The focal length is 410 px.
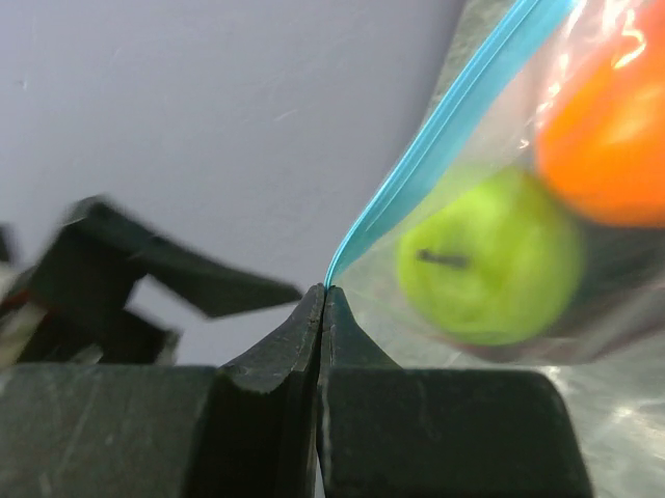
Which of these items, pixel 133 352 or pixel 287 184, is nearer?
pixel 133 352

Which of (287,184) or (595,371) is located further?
(287,184)

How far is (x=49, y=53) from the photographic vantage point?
1.172ft

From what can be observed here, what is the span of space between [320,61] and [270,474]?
502 millimetres

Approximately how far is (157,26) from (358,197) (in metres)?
0.312

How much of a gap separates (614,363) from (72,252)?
15.44 inches

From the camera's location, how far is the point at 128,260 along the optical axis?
223mm

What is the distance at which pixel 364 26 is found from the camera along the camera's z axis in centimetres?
50.4

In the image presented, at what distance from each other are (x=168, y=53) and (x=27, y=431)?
453 millimetres

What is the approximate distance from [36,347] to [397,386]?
218 mm

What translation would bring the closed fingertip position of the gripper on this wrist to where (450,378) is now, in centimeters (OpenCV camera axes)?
(1.4, -0.8, -11.6)

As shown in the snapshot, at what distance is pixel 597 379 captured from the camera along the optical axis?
0.339 metres

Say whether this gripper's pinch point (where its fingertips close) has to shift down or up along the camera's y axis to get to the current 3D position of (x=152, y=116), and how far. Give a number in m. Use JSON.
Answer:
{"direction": "up", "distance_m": 0.152}

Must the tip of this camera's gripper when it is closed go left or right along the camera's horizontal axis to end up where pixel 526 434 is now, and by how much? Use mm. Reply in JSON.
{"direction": "right", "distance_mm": 19}

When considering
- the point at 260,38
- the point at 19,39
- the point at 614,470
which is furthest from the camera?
the point at 260,38

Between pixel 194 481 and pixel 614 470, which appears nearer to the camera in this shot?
pixel 194 481

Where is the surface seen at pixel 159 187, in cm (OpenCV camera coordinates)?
(-19.6, -6.5, 44.1)

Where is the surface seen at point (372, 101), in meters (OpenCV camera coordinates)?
(0.042, -0.193, 0.540)

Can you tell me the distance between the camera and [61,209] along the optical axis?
0.399m

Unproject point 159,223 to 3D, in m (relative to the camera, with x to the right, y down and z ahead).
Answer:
(-0.201, -0.026, 0.451)

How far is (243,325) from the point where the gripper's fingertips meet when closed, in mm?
431

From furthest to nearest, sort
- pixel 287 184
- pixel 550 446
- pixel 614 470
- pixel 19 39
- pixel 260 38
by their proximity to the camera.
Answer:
1. pixel 287 184
2. pixel 260 38
3. pixel 19 39
4. pixel 614 470
5. pixel 550 446

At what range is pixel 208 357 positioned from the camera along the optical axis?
0.542 meters

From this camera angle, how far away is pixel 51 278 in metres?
0.191

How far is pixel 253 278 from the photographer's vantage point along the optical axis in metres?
0.227

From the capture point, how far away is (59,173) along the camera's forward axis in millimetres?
389

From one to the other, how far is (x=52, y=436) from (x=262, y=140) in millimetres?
480
